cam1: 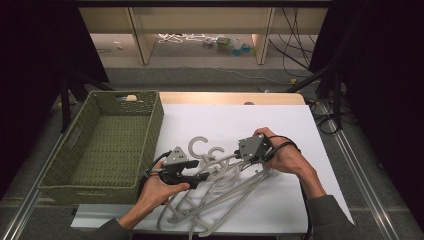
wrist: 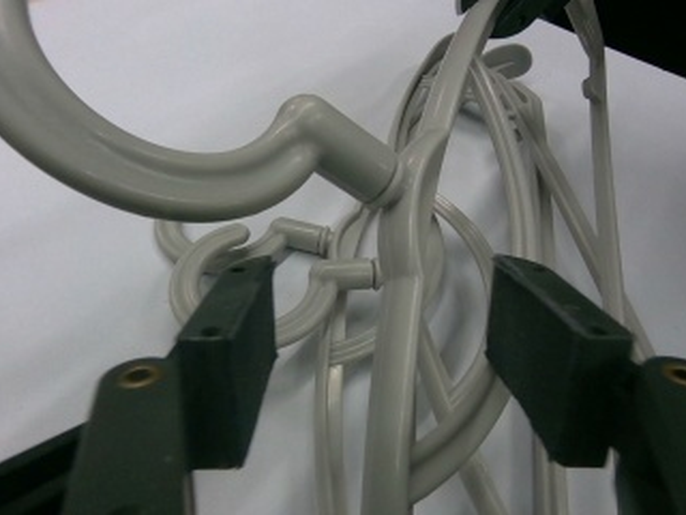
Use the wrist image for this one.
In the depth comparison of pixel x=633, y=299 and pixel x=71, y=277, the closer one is pixel x=71, y=277.
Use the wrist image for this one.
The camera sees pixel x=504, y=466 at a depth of 17 cm.
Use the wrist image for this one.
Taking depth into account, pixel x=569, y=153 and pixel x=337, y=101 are 16 cm apart.
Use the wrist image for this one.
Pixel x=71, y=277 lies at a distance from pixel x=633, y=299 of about 27 cm.
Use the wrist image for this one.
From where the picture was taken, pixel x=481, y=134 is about 30 cm away.
